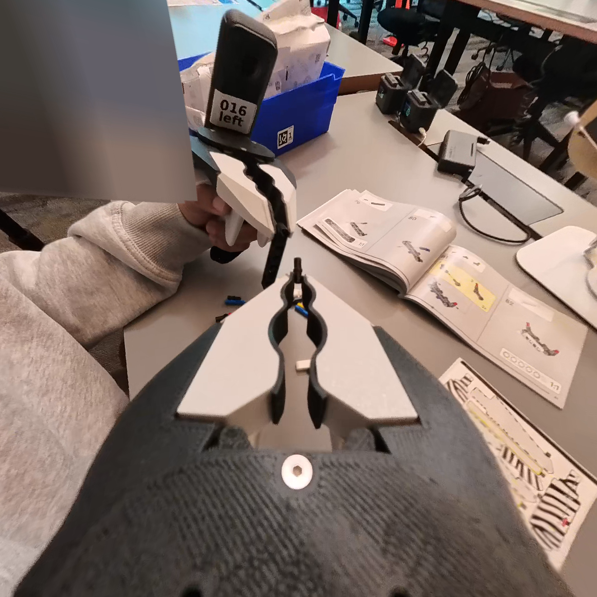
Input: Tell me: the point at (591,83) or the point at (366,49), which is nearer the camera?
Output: The point at (366,49).
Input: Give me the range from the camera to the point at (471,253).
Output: Somewhere near 345 mm.
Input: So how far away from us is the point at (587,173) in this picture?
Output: Approximately 267 mm.
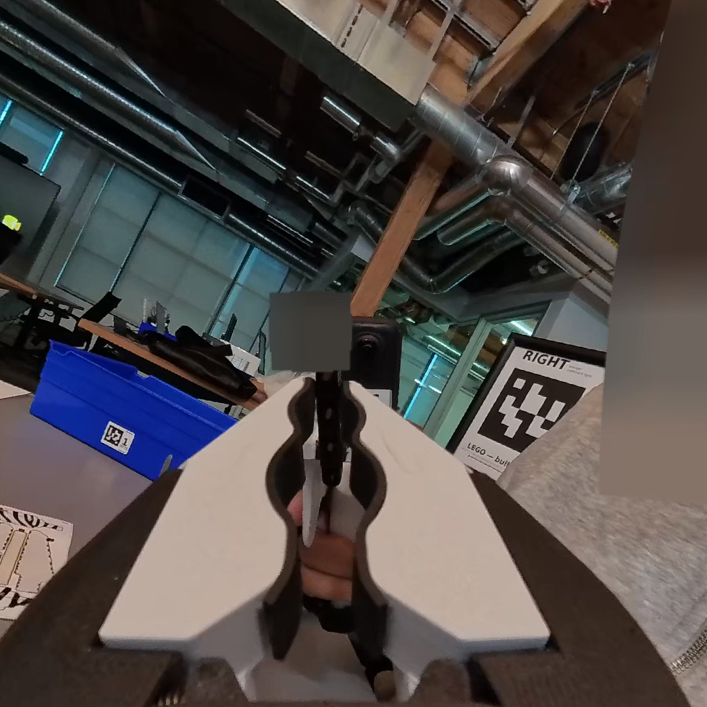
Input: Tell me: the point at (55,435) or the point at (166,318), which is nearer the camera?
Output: The point at (55,435).
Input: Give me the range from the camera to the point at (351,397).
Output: Somewhere near 123 mm.
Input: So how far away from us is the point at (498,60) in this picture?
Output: Approximately 3057 mm.
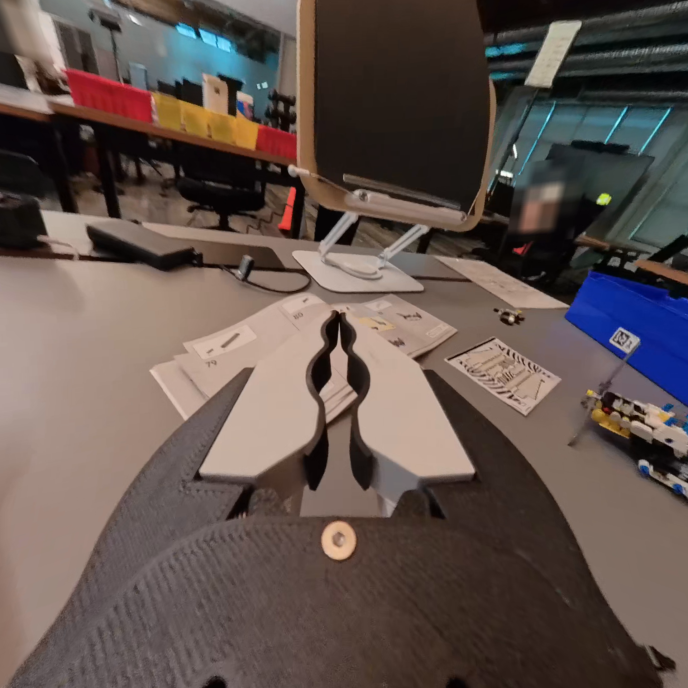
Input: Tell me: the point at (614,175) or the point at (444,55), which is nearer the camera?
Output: The point at (444,55).
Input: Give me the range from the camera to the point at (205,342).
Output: Somewhere near 266 mm.
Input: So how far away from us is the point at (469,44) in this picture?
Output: Approximately 427 mm.
